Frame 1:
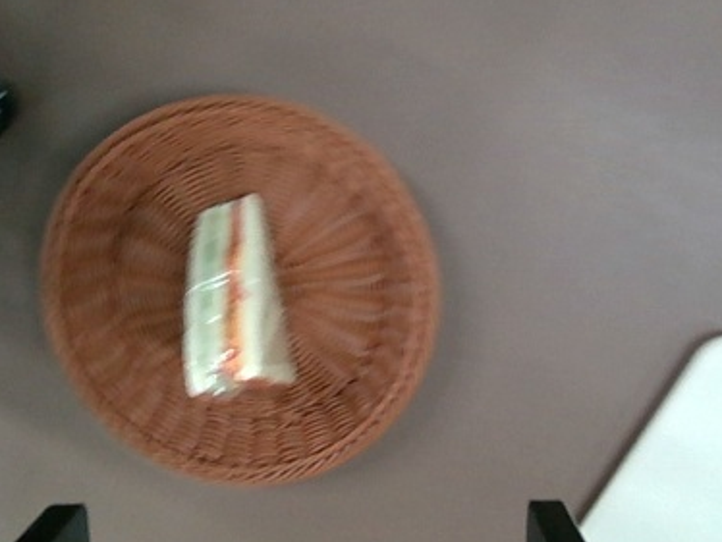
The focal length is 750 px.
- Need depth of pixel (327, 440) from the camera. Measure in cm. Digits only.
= 58.3
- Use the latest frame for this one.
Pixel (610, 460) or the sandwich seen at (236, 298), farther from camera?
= pixel (610, 460)
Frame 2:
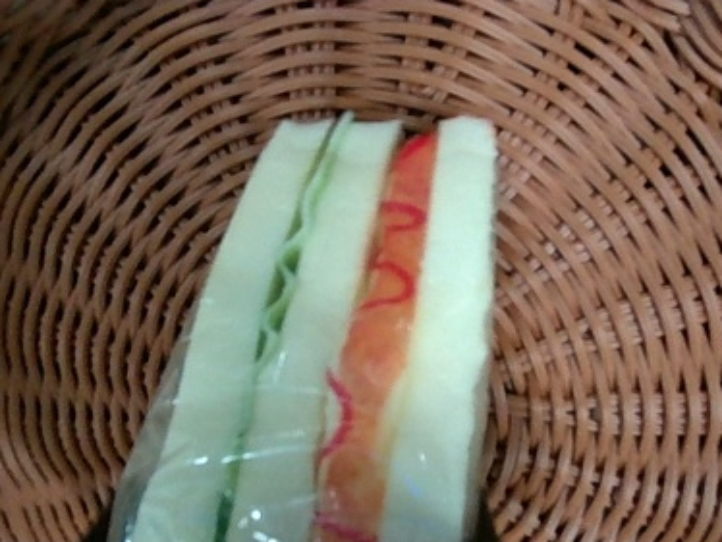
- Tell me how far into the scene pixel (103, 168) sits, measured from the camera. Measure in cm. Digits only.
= 18.4
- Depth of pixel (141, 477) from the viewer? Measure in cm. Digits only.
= 12.1
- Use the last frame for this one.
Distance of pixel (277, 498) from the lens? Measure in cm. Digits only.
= 11.4
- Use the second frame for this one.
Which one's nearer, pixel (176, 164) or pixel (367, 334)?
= pixel (367, 334)
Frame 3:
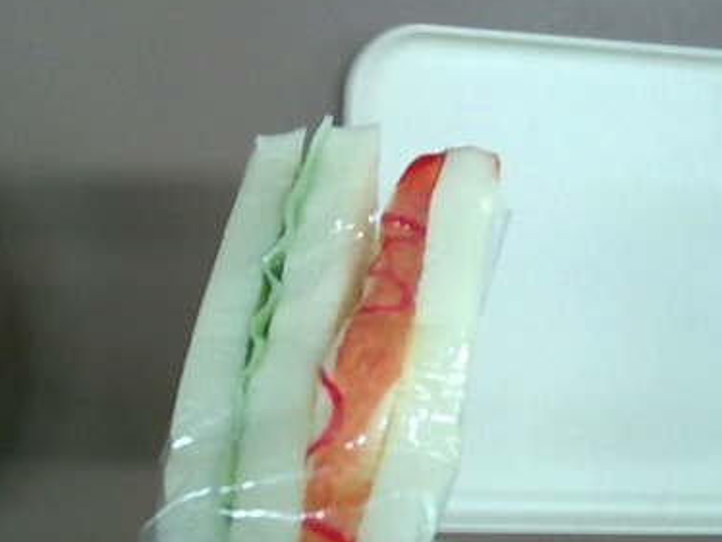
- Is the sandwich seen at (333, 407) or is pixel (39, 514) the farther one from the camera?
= pixel (39, 514)
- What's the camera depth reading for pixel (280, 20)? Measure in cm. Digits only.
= 35.3
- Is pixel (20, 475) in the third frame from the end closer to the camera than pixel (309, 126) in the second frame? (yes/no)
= no
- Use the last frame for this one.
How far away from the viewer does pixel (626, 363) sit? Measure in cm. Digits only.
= 39.9
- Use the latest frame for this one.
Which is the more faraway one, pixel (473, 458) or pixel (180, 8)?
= pixel (473, 458)
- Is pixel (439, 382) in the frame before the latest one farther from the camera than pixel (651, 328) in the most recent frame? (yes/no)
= no
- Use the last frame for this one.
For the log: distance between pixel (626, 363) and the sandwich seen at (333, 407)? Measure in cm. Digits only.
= 32.1
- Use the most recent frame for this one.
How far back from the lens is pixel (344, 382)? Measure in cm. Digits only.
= 11.8
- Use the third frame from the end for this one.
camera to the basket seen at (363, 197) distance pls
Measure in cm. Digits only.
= 56.1
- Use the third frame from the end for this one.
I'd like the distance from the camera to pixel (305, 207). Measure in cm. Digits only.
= 58.2
